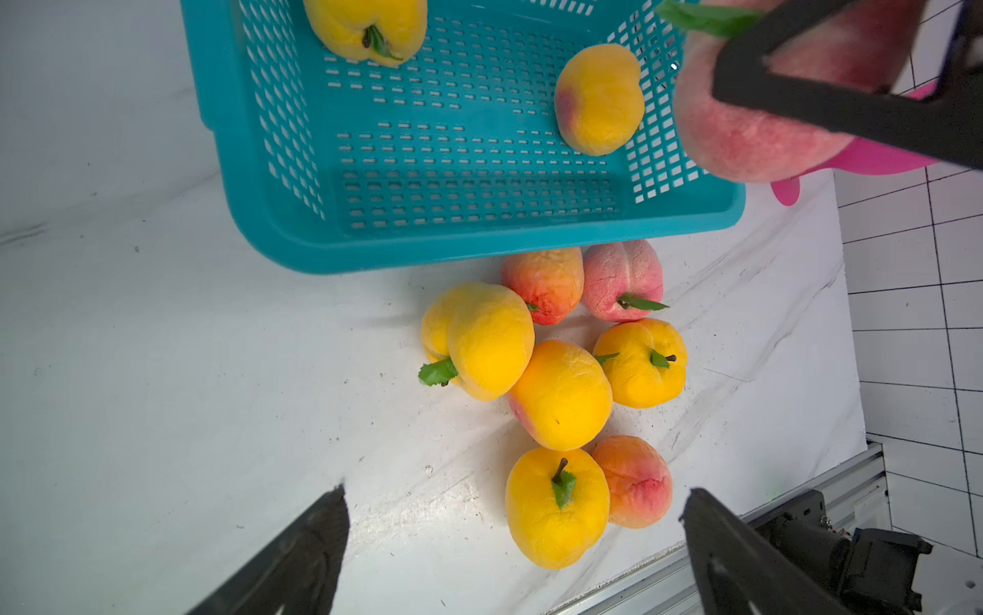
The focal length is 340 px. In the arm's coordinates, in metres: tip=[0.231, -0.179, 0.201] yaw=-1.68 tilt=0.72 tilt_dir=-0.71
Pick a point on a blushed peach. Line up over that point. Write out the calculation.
Blushed peach: at (636, 470)
Going straight down, the gripper lands at: (396, 405)
Error right in the picture ≈ 0.176 m
Error up in the picture ≈ -0.050 m
Picture right, in the arm's axes = (cos(yaw), sin(yaw)) = (cos(-1.68), sin(-1.68)) = (-0.109, -0.994)
Picture up, in the arm's axes = (-sin(yaw), cos(yaw)) = (0.994, -0.109)
Move = error right * picture right + error up * picture up = 0.176 * (-0.109, -0.994) + (-0.050) * (0.994, -0.109) = (-0.069, -0.169) m
Target = tip + move = (0.231, -0.179) + (-0.069, -0.169) = (0.162, -0.348) m
Distance to move = sqrt((-0.069)^2 + (-0.169)^2) = 0.183 m
Already lined up (within 0.02 m)? 0.183 >= 0.02, so no
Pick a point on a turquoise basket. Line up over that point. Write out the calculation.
Turquoise basket: at (418, 163)
Going straight down, the gripper lands at: (396, 405)
Error right in the picture ≈ 0.011 m
Error up in the picture ≈ 0.177 m
Picture right, in the arm's axes = (cos(yaw), sin(yaw)) = (cos(-1.68), sin(-1.68)) = (-0.109, -0.994)
Picture up, in the arm's axes = (-sin(yaw), cos(yaw)) = (0.994, -0.109)
Move = error right * picture right + error up * picture up = 0.011 * (-0.109, -0.994) + 0.177 * (0.994, -0.109) = (0.175, -0.030) m
Target = tip + move = (0.231, -0.179) + (0.175, -0.030) = (0.406, -0.209) m
Distance to move = sqrt(0.175^2 + (-0.030)^2) = 0.178 m
Already lined up (within 0.02 m)? 0.178 >= 0.02, so no
